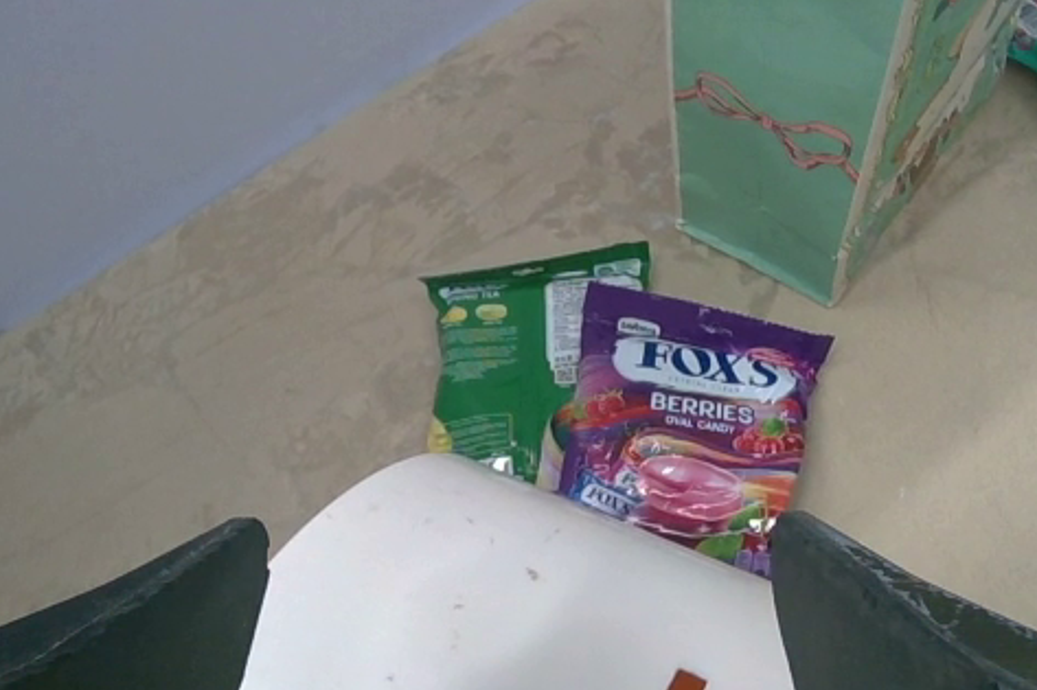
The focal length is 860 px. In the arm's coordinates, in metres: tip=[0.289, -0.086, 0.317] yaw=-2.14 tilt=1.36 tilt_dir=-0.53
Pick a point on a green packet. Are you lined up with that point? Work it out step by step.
Green packet: at (509, 351)
Going straight down, the gripper lands at: (578, 629)
Error right in the image ≈ -0.070 m
Error up in the image ≈ 0.214 m
Image right, in the arm's axes = (cos(yaw), sin(yaw)) = (cos(-2.14), sin(-2.14)) = (-0.539, -0.842)
Image up, in the arm's axes = (-sin(yaw), cos(yaw)) = (0.842, -0.539)
Move = error right × image right + error up × image up = -0.070 × (-0.539, -0.842) + 0.214 × (0.842, -0.539) = (0.218, -0.056) m
New position = tip + move = (0.289, -0.086) + (0.218, -0.056) = (0.507, -0.142) m
Length of the move = √(0.218² + (-0.056)²) = 0.225 m
Lined up (within 0.02 m)? 0.225 ≥ 0.02, so no
